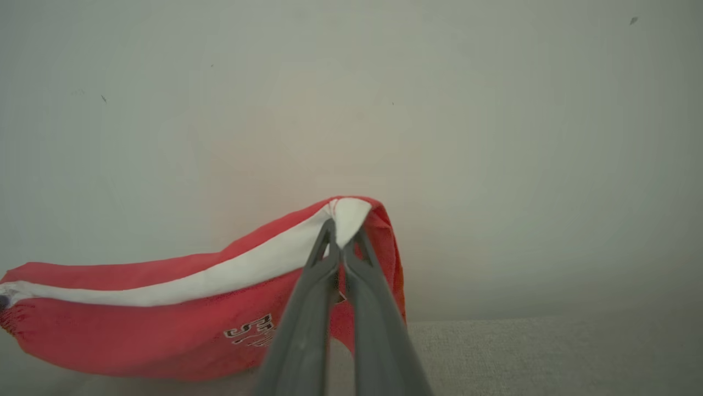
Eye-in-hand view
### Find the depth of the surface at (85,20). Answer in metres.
0.299

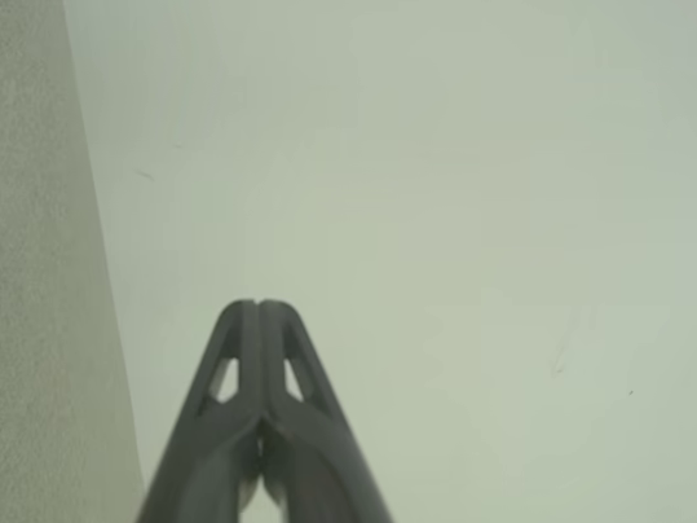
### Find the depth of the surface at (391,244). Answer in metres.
0.591

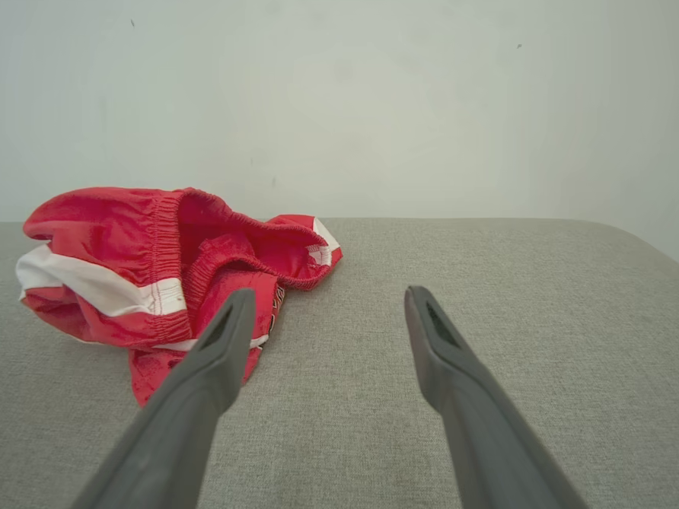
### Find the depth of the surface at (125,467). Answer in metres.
0.059

